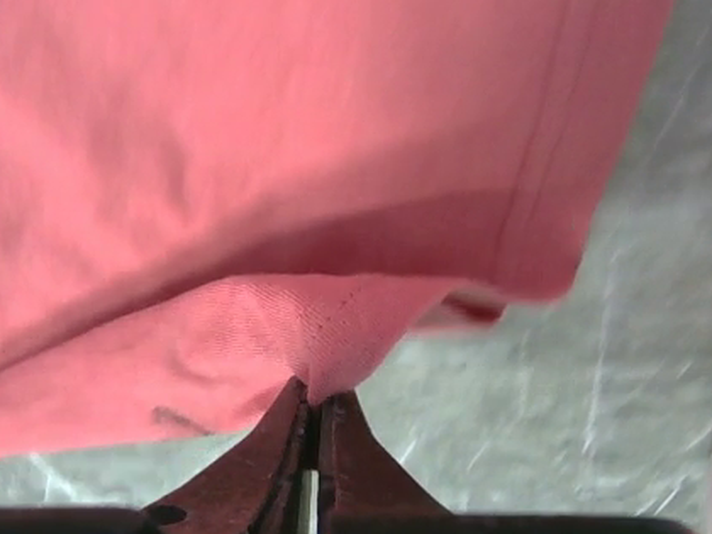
Along the camera's viewing axis, the spot at pixel (224, 156) is one hundred sixty-two millimetres out.
The segment joining the spot at pixel (43, 148) and the spot at pixel (555, 400) has a length of one hundred sixty-eight millimetres.
The z-distance from the camera to the spot at pixel (170, 351) is one hundred eighty-two millimetres.
Depth-wise, of the spot at pixel (160, 90) and the spot at pixel (555, 400), the nearer is the spot at pixel (160, 90).
